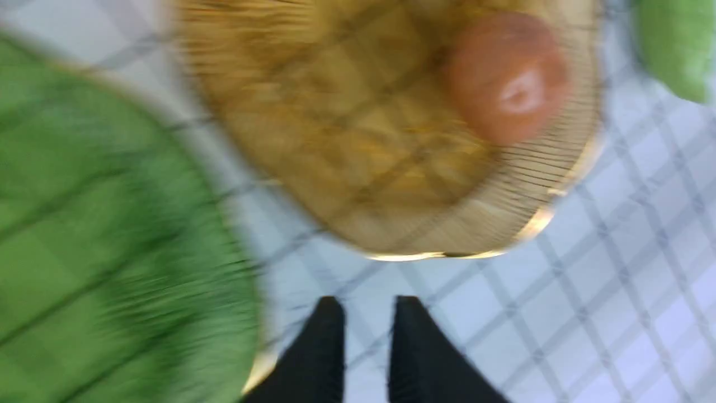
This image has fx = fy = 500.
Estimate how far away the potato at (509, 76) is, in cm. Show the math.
True size ≈ 6.9 cm
Opposite edges: (452, 102), (562, 53)
Size in the image = √((562 - 452)² + (102 - 53)²) = 120 px
Depth = focal length · true size / size in the image = 500 · 6.9 / 120 = 28.8 cm
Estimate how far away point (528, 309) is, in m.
0.351
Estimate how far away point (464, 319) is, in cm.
33.1
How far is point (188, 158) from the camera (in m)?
0.240
